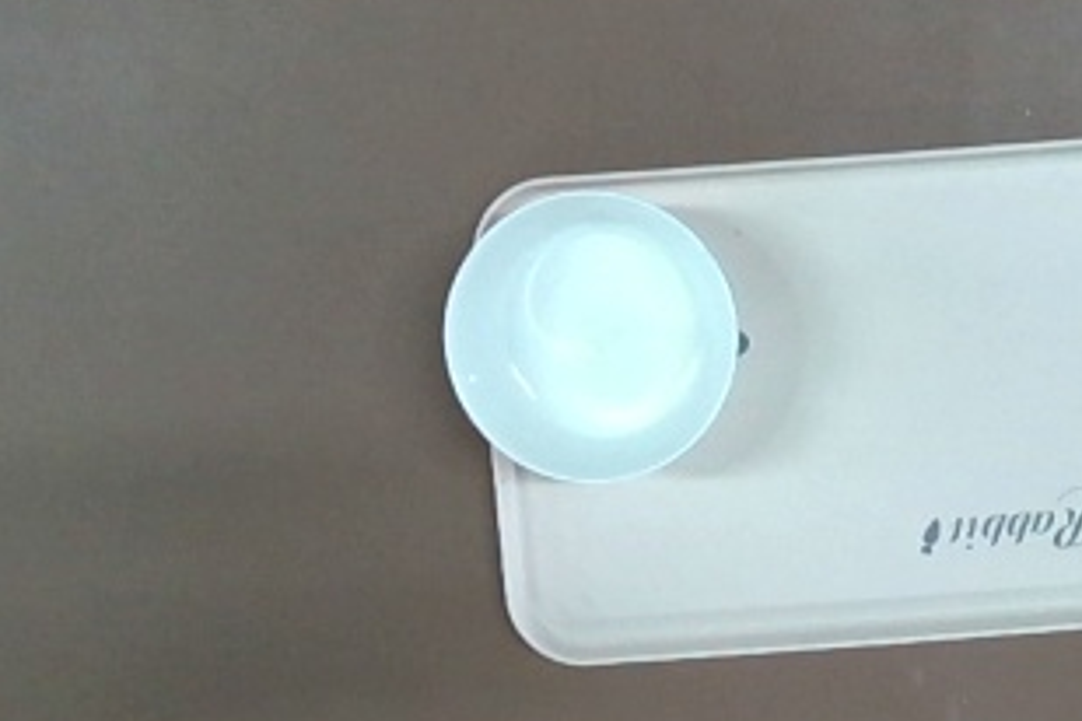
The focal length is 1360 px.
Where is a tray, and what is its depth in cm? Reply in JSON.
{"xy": [968, 376], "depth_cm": 61.0}
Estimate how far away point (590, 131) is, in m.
0.598
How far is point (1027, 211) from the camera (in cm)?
60.1
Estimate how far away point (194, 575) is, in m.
0.619
